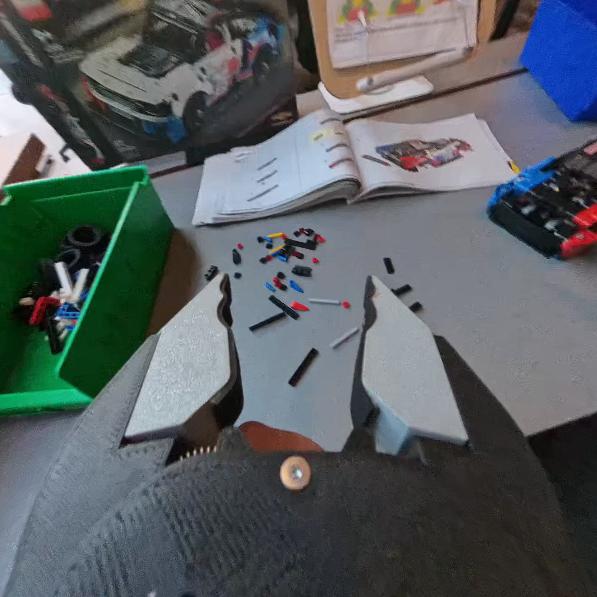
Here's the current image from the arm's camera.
Input: Which one's further back, the point at (447, 226) or the point at (594, 320)?
Output: the point at (447, 226)
Input: What's the z-distance of the point at (323, 249) from the camera?
Output: approx. 0.364 m
Input: Would the point at (36, 417) be farther from the viewpoint than the point at (540, 528)? True or false?
Output: true
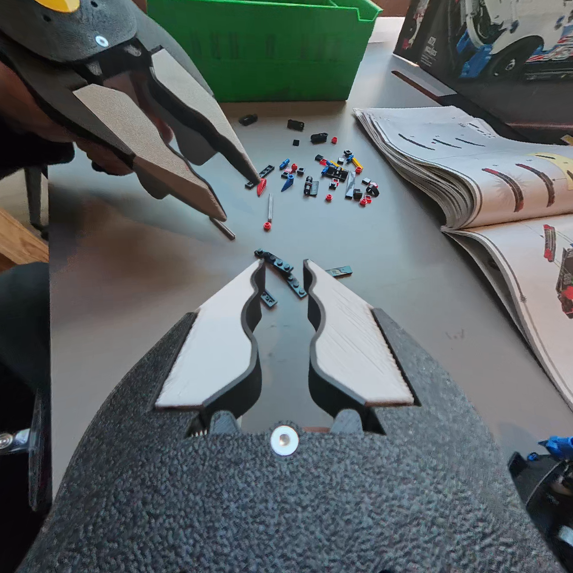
Input: Which one's further back, the point at (384, 376) or the point at (354, 303)?
Output: the point at (354, 303)
Input: What's the z-distance of the point at (267, 248) from the camera?
Output: approx. 0.223 m
Input: Would the point at (379, 260) be farther from the viewpoint than the point at (449, 399)? True or false?
Output: true
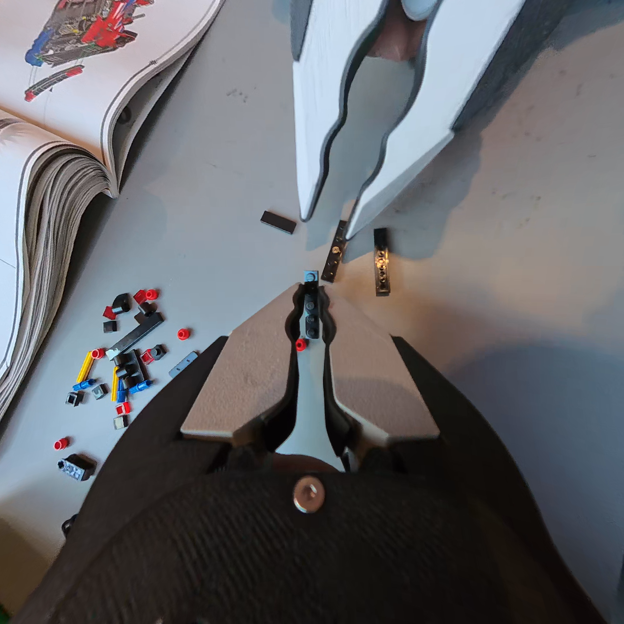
Input: Which one's further back, the point at (77, 185) or the point at (592, 308)?
Output: the point at (77, 185)
Input: What's the z-distance of the point at (515, 273) from the camera?
Output: approx. 0.149 m
Input: Would the point at (224, 24) be farther from the viewpoint than the point at (6, 186)? True or false?
Output: true
